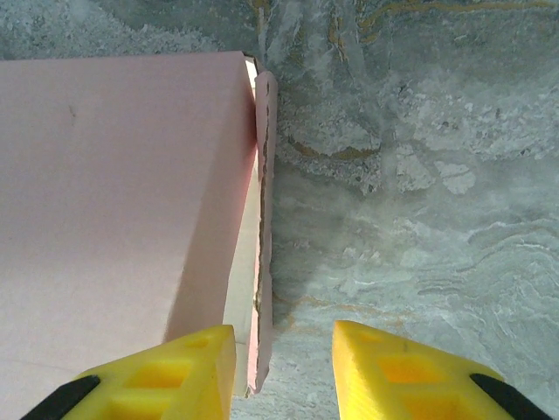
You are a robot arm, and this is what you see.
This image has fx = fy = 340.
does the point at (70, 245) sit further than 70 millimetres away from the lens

yes

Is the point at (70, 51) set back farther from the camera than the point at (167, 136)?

yes

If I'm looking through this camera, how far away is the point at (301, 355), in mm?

175 millimetres

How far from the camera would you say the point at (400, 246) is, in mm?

150 millimetres

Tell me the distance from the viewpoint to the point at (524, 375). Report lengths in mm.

146 millimetres

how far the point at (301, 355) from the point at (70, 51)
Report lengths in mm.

199 millimetres

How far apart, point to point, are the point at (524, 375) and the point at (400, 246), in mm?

77 millimetres

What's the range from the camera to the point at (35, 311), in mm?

107 millimetres

